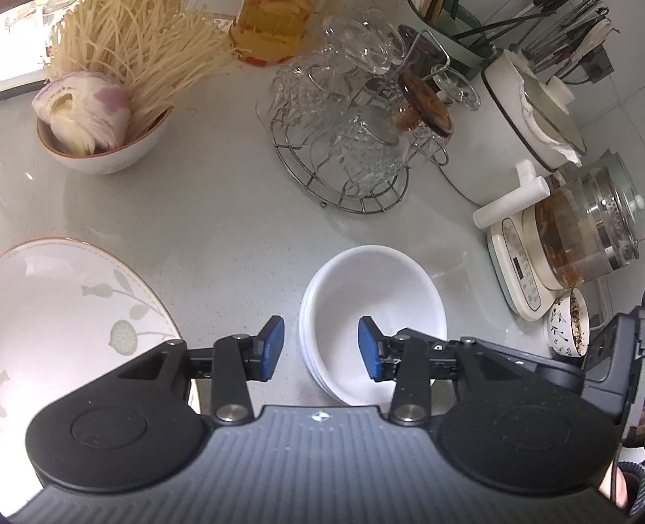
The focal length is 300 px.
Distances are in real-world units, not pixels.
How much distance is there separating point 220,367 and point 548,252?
17.54 inches

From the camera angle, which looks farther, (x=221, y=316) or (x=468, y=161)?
(x=468, y=161)

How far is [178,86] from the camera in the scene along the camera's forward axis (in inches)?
6.64

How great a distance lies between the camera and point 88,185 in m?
0.19

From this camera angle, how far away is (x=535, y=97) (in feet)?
0.81

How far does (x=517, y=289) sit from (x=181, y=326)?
385 millimetres

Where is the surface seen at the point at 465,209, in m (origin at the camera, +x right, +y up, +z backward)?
(0.201, 0.064, -0.390)

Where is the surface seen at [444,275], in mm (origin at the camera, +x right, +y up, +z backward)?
(140, -24, -329)

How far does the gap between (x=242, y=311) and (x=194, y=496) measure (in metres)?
0.19

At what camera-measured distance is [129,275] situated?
151mm

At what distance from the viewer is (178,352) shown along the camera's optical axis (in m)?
0.09

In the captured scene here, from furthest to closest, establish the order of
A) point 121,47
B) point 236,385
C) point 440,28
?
point 440,28, point 121,47, point 236,385

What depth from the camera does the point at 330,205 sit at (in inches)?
11.39

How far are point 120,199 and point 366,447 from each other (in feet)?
0.81

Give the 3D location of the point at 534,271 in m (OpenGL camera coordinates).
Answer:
(0.318, -0.026, -0.373)

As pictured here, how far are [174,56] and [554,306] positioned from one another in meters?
0.58

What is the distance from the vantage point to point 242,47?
0.960 ft

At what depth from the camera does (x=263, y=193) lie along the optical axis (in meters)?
0.26

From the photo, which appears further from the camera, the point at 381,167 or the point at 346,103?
the point at 381,167

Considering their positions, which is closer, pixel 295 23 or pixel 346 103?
pixel 346 103

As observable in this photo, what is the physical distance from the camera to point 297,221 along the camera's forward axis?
10.58 inches

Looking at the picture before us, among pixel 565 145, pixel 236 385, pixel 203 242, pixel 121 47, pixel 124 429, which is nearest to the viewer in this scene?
pixel 124 429

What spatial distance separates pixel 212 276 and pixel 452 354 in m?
0.18
